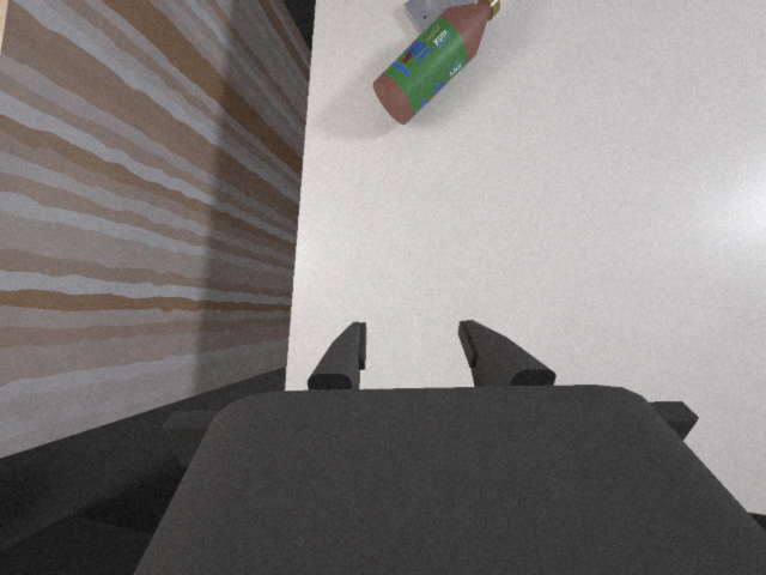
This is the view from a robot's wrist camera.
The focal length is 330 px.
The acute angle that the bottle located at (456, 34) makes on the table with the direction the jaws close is 41 deg.
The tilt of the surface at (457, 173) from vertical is 90 deg.
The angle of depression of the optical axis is 77 deg.
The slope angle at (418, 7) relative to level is 0 deg.
